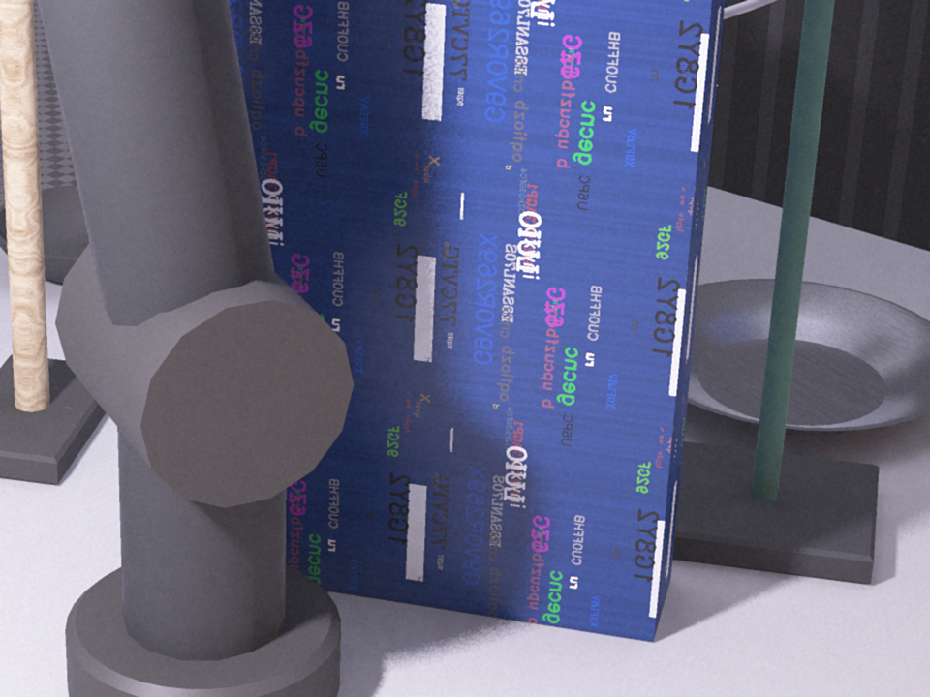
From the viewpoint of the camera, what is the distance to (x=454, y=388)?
99.1 cm

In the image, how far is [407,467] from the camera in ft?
3.321

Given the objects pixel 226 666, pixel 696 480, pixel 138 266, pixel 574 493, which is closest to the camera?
pixel 138 266

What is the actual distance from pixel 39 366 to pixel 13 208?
82 millimetres

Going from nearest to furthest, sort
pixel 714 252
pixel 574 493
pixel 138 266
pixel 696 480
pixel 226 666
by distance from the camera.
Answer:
pixel 138 266, pixel 226 666, pixel 574 493, pixel 696 480, pixel 714 252

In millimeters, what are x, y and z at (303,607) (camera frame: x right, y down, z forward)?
(-65, 105, 974)

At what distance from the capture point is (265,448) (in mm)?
889

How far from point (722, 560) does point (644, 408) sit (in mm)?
132

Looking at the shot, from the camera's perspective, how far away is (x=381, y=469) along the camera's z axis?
3.333 ft

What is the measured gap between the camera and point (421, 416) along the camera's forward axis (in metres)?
1.000

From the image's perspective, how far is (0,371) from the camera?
1.189 m

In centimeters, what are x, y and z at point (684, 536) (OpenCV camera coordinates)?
(9.8, 8.4, 107.7)

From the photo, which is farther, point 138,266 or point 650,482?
point 650,482

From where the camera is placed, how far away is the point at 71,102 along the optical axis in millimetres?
835

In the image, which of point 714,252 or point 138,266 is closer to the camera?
point 138,266

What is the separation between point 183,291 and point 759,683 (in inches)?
12.08

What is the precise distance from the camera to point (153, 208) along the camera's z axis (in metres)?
0.844

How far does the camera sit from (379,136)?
94.9cm

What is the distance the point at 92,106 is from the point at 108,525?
313mm

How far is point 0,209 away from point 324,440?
0.492 meters

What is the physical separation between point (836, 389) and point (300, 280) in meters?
0.360

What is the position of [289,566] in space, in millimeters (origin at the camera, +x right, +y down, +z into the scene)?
(-73, 91, 1001)
